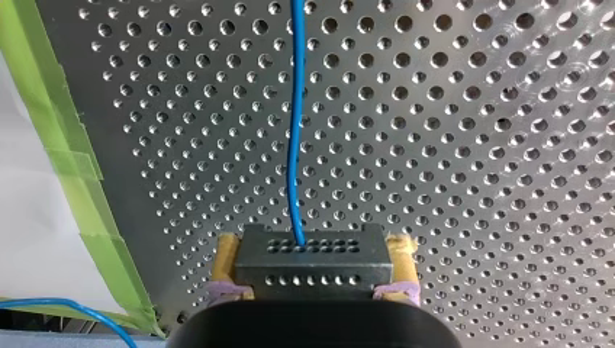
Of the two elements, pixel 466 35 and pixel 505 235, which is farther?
pixel 505 235

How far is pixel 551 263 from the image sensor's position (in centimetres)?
31.9

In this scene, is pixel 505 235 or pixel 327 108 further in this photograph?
pixel 505 235

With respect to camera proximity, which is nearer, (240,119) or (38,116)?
(240,119)

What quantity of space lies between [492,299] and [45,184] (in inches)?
15.09

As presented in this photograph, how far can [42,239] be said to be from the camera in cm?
42.0

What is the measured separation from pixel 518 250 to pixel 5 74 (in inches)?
15.18

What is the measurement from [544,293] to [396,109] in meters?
0.198

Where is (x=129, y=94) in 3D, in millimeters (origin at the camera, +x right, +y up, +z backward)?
(-121, 62, -296)

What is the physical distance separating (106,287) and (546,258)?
15.95 inches

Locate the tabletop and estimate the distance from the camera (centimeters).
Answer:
[470,145], 27.3 centimeters

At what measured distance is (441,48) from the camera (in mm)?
240

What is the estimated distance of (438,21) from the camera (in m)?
0.231

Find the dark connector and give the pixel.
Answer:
[312,270]

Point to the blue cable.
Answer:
[295, 145]

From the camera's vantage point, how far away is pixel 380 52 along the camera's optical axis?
0.811 feet

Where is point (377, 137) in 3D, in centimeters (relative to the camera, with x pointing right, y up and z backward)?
(4.4, 3.2, -28.3)

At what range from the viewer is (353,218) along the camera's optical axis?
328 mm

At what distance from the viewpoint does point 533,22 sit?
0.223 m

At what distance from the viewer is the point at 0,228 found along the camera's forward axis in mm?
426
